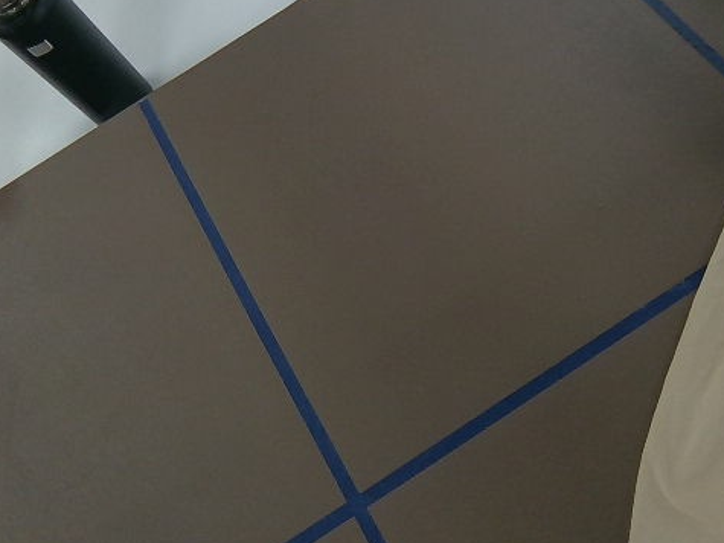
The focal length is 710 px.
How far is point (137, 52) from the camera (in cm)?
80.9
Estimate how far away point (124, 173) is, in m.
0.621
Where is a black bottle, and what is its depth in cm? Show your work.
Location: (25, 8)
Edge pixels: (21, 58), (74, 5)
Apparent span = √((74 − 21)² + (58 − 5)²) = 75 px
Actual span ≈ 6.6 cm
Depth = focal length × actual span ÷ apparent span = 710 × 6.6 ÷ 75 = 62.5 cm
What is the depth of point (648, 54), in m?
0.557
